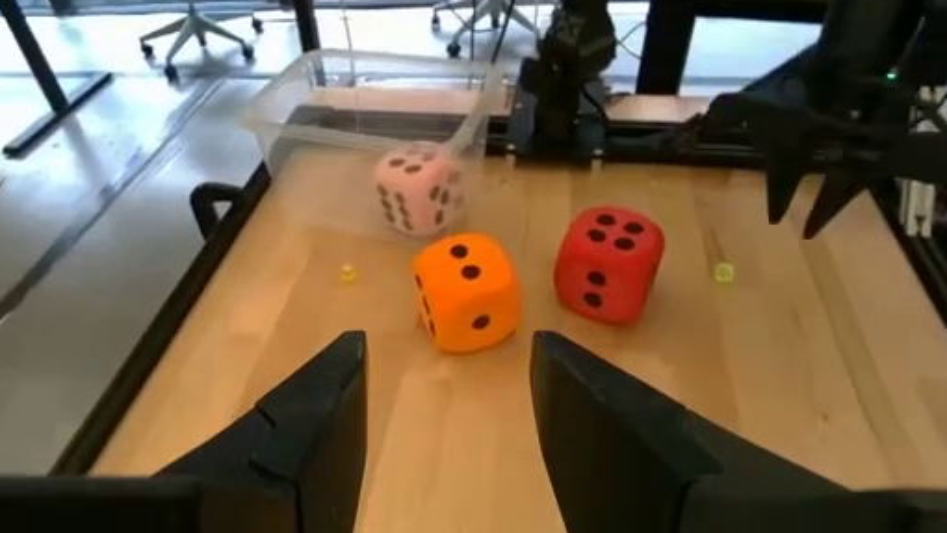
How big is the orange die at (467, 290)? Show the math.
Actual size ~ 10.2 cm
Opposite edges: (458, 236), (477, 348)
Size in the image = sqrt((477 - 458)**2 + (348 - 236)**2) = 114 px
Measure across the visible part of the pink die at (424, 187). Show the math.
Actual size ~ 8.6 cm
Opposite edges: (379, 198), (461, 179)
Size in the image = sqrt((461 - 379)**2 + (198 - 179)**2) = 84 px
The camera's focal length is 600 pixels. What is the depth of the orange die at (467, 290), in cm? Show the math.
Distance from the camera = focal length * actual size / size in the image = 600 * 10.2 / 114 = 53.7 cm
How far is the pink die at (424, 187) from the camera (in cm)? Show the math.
Distance from the camera = focal length * actual size / size in the image = 600 * 8.6 / 84 = 61.4 cm
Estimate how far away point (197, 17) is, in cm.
325.6
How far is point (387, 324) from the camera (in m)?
0.588
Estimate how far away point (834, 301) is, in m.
0.559
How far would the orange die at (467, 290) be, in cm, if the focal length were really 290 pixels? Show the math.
Distance from the camera = focal length * actual size / size in the image = 290 * 10.2 / 114 = 25.9 cm
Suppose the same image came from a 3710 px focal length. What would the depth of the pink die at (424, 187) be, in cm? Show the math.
Distance from the camera = focal length * actual size / size in the image = 3710 * 8.6 / 84 = 379.8 cm
